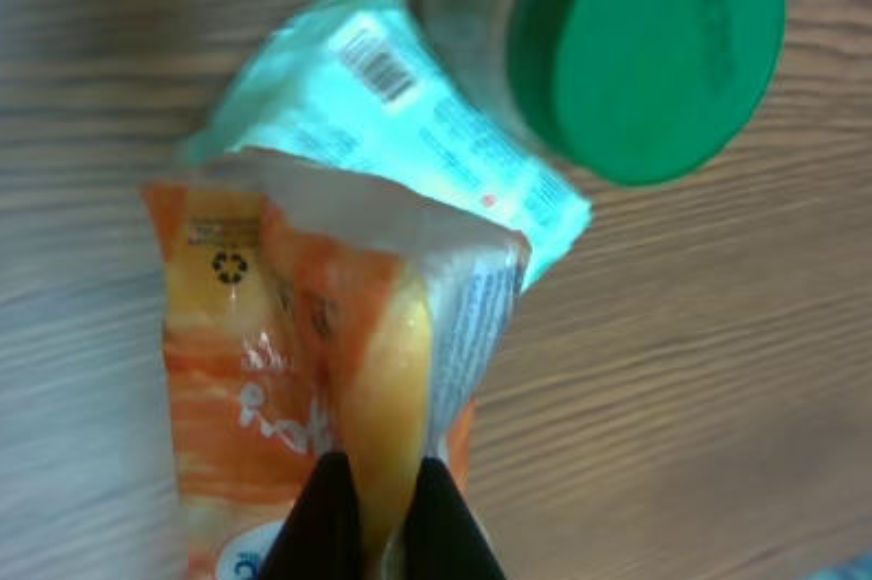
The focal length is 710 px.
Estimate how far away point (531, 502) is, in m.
0.353
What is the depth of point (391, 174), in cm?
22.3
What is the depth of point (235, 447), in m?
0.109
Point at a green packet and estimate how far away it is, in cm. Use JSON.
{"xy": [342, 97], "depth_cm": 20.8}
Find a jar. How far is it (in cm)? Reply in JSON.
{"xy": [605, 9], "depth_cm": 15.7}
